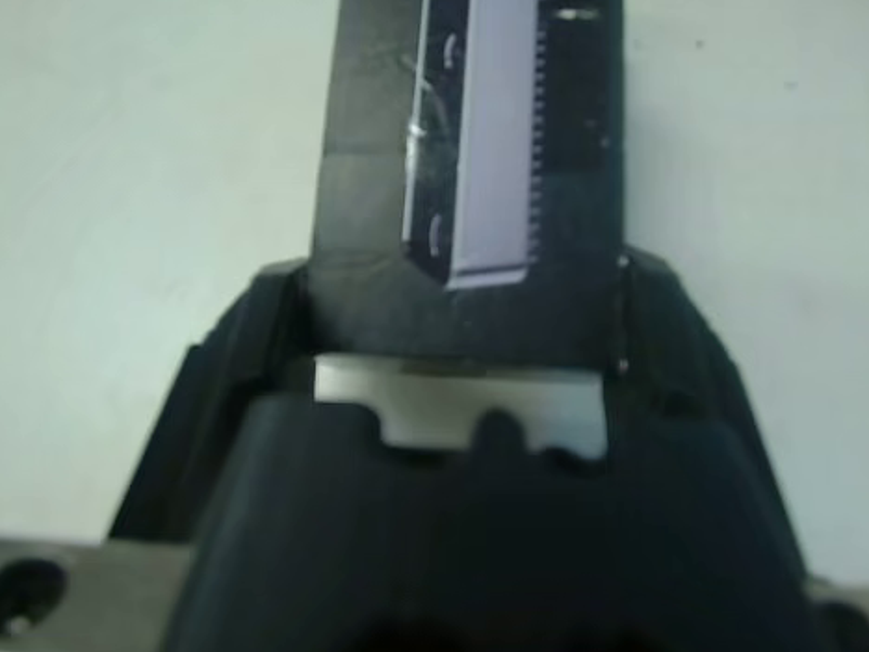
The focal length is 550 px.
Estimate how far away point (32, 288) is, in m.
0.144
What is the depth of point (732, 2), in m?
0.191
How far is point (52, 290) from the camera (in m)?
0.144
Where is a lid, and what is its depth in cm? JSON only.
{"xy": [472, 104], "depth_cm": 10.2}
